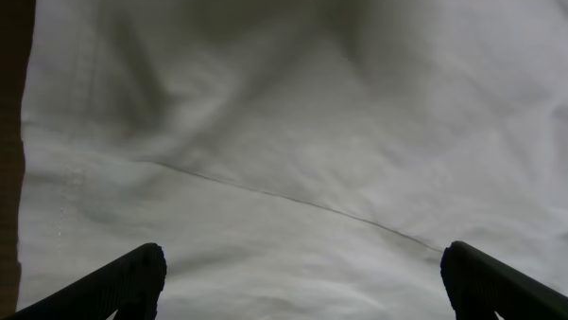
### Where's the white fabric located at (247, 105) relative to the claw, left or right? Use a full sentence.
Relative to the end effector, the white fabric located at (247, 105) falls on the left.

### Relative to the claw's center line in the wrist camera, how far up or down is the white fabric located at (247, 105)? Use a full sentence.
The up/down offset of the white fabric located at (247, 105) from the tool axis, in the gripper frame, is 0.028m up.

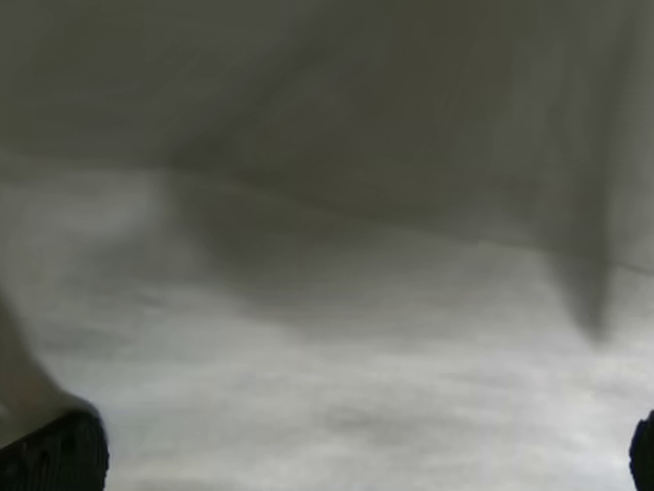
### Relative to the claw's center line in the wrist camera, how far up or down is the white fabric located at (380, 199)? Use a full sentence.
The up/down offset of the white fabric located at (380, 199) from the tool axis, in the gripper frame, is 0.038m up.

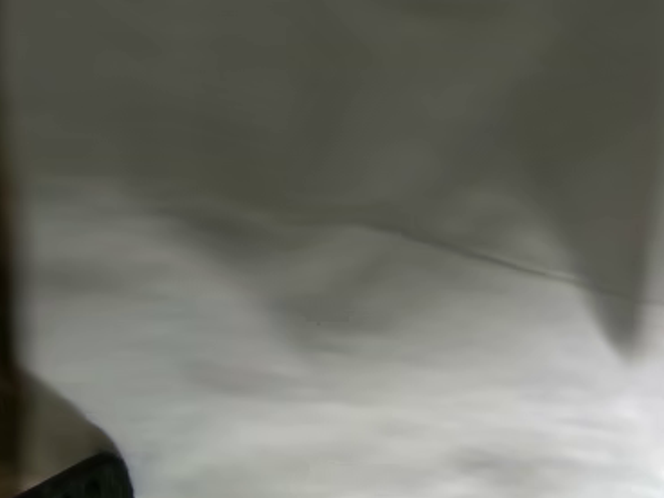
### Relative to the claw's center line in the wrist camera, how far up or down is the white fabric located at (391, 166)? Use a full sentence.
The up/down offset of the white fabric located at (391, 166) from the tool axis, in the gripper frame, is 0.049m up.

